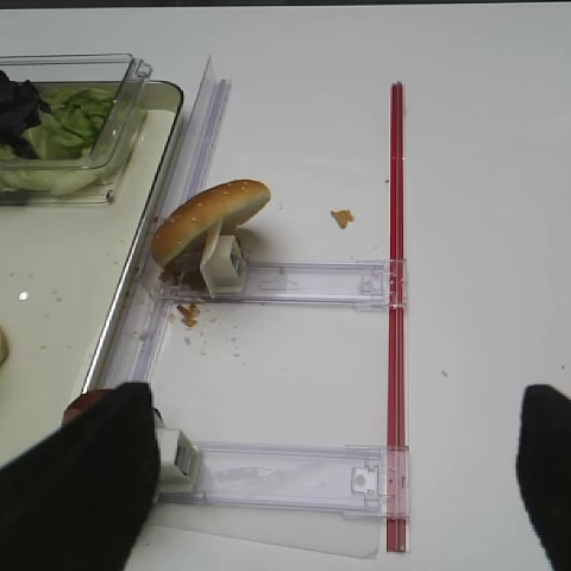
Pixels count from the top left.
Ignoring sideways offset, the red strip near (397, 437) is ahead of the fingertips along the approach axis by 18.3 cm.
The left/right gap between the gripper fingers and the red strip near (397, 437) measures 3.6 cm right.
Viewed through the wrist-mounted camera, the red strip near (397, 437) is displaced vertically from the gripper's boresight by 14.5 cm down.
